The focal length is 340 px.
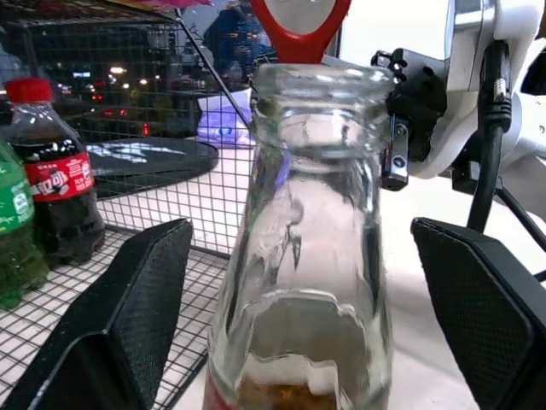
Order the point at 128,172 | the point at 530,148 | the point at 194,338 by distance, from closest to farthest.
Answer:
the point at 530,148
the point at 194,338
the point at 128,172

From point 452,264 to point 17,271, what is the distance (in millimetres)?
288

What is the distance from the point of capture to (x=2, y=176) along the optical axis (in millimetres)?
223

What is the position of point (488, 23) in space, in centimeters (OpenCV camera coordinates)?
(7.5, -6.5, 11.8)

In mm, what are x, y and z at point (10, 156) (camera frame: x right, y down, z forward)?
(-184, -35, 232)

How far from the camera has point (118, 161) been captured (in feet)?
1.609

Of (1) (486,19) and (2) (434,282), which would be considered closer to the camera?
(2) (434,282)

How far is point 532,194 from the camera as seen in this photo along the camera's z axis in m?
0.191

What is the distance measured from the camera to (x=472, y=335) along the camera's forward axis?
7.1 cm

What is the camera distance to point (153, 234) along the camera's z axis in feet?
0.269

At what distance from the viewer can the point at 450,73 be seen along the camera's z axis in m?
0.133

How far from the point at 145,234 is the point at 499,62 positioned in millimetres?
132

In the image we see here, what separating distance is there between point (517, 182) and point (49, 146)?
0.326 m

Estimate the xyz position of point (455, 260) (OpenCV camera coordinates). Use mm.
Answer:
(42, 13, 78)

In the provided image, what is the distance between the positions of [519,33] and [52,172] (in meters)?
0.302

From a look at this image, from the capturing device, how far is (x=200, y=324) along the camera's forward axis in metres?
0.239

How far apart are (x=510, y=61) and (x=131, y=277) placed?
0.145 m

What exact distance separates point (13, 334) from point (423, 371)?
0.889 ft

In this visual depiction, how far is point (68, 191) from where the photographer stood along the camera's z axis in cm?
27.6

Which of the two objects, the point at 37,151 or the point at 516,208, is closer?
the point at 516,208

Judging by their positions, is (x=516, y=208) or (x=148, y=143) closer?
(x=516, y=208)

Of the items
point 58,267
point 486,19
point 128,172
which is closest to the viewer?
point 486,19

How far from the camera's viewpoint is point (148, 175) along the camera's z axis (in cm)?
47.7
